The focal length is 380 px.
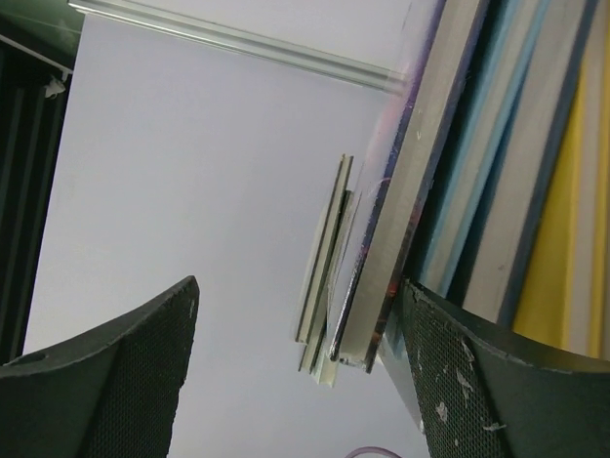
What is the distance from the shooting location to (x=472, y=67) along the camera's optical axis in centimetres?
14.4

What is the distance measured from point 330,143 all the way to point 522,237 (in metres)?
0.560

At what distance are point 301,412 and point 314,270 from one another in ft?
1.506

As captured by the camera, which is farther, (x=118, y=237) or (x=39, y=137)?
(x=39, y=137)

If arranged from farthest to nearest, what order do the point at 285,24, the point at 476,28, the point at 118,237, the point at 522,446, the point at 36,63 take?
the point at 36,63 > the point at 118,237 > the point at 285,24 > the point at 476,28 > the point at 522,446

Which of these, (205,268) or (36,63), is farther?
(36,63)

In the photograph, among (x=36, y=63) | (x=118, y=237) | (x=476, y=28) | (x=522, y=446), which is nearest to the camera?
(x=522, y=446)

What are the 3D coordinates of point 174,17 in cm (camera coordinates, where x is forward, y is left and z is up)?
(62.1, 21.5, 34.9)

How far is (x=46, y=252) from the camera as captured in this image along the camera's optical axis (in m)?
0.686

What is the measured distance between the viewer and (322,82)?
2.177 feet

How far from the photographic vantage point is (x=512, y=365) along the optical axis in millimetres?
66

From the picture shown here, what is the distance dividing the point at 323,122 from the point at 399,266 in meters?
0.570

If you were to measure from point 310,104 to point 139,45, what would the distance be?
1.017 ft

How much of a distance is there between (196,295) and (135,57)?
2.126 feet

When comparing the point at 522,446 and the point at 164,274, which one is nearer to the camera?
the point at 522,446

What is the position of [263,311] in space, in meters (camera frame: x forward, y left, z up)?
(0.716, 0.079, -0.154)

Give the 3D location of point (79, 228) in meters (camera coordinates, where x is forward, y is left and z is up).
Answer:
(0.682, 0.408, 0.002)

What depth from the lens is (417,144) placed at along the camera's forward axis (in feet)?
0.454

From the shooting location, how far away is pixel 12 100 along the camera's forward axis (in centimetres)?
175.1

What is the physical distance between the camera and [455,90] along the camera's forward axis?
13.8cm

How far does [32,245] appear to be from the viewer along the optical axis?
1.937 meters

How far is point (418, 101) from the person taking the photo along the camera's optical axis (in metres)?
0.138

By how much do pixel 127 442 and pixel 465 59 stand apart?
156 millimetres
